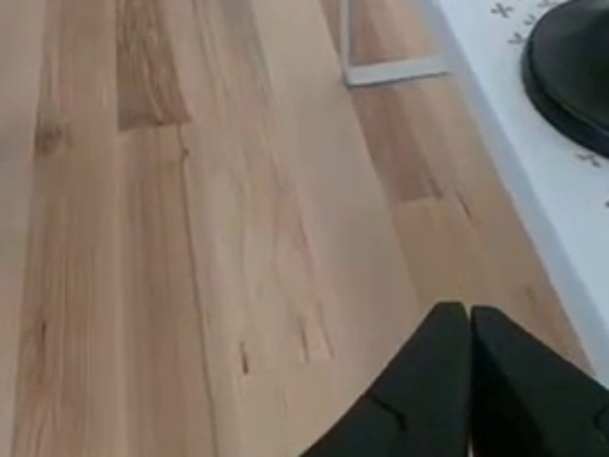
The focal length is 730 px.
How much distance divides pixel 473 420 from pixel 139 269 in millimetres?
280

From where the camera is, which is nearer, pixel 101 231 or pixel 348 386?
pixel 348 386

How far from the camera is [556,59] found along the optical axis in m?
0.18

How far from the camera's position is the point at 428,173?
1.226 feet

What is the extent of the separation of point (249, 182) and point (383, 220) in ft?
0.24

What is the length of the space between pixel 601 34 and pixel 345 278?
184 mm

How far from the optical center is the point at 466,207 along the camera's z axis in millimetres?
357

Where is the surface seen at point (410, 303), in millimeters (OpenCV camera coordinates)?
(48, 34, 324)

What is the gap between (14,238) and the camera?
36.5cm

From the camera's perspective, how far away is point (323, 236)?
0.35m

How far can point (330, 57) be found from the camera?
441 millimetres

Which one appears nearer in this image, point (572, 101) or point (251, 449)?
point (572, 101)

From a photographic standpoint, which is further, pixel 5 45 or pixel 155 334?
pixel 5 45

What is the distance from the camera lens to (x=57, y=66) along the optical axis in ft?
1.47

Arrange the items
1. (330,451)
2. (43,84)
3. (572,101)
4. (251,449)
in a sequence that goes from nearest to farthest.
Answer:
(330,451), (572,101), (251,449), (43,84)

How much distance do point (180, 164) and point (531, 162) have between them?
25.0 centimetres

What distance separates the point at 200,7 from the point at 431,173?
0.20m

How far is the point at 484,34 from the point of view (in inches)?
8.11

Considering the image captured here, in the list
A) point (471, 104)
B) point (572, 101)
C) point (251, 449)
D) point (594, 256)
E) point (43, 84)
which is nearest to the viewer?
point (594, 256)

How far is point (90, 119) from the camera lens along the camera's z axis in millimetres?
416

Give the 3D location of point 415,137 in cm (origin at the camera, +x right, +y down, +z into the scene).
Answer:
(6.1, -4.9, 39.3)

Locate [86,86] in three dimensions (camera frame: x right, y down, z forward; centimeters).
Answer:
(-12.3, -8.2, 43.4)

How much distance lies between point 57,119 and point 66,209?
68 mm
